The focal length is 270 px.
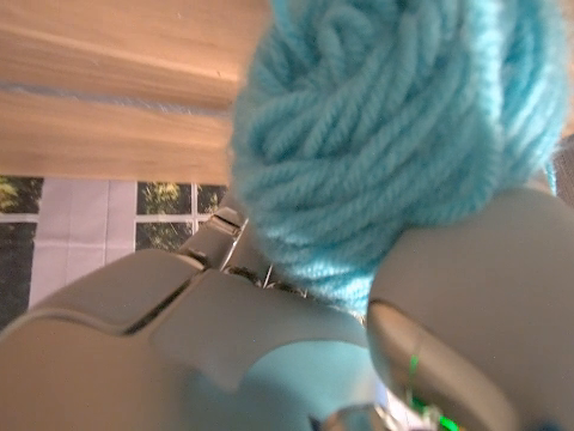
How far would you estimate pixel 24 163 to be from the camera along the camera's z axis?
53.4 centimetres

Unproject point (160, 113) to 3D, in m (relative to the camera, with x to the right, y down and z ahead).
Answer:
(-0.189, -0.144, 0.440)

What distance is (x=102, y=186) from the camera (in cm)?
61.5

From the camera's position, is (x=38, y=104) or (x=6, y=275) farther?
(x=6, y=275)

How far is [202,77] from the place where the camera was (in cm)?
38.2

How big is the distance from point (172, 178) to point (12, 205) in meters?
0.268

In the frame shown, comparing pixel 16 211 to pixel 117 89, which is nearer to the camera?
pixel 117 89

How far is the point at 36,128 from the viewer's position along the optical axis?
0.454 m

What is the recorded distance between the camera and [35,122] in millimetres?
441

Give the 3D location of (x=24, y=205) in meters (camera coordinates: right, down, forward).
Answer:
(-0.485, -0.016, 0.564)

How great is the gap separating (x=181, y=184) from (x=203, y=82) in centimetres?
32.4

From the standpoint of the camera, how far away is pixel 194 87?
400 millimetres

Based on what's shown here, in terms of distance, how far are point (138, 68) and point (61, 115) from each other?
157 millimetres

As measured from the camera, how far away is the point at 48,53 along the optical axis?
33.9 centimetres

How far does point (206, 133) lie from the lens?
49.8 centimetres

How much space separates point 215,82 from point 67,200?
0.413m

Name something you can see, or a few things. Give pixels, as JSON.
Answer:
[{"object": "yarn", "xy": [397, 133]}]

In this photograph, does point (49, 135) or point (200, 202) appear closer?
point (49, 135)
